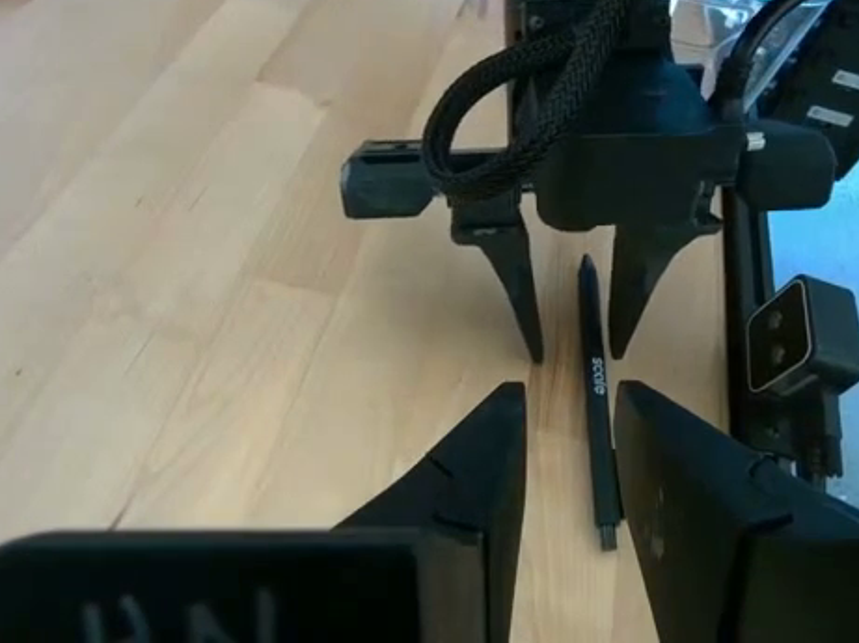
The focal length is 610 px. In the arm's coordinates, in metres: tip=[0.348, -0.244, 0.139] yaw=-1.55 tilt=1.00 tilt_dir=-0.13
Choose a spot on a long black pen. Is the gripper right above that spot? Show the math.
Long black pen: at (587, 276)
Going straight down, the gripper lands at: (450, 591)
Gap right in the image ≈ 0.058 m
Gap up in the image ≈ 0.150 m
Image right, in the arm's axes = (cos(yaw), sin(yaw)) = (cos(-1.55), sin(-1.55)) = (0.021, -1.000)
Image up, in the arm's axes = (-sin(yaw), cos(yaw)) = (1.000, 0.021)
Move = gap right × image right + gap up × image up = 0.058 × (0.021, -1.000) + 0.150 × (1.000, 0.021) = (0.151, -0.055) m
Target = tip + move = (0.348, -0.244) + (0.151, -0.055) = (0.499, -0.299) m
Distance to move = √(0.151² + (-0.055)²) = 0.161 m
Lined up (within 0.02 m)? 0.161 ≥ 0.02, so no
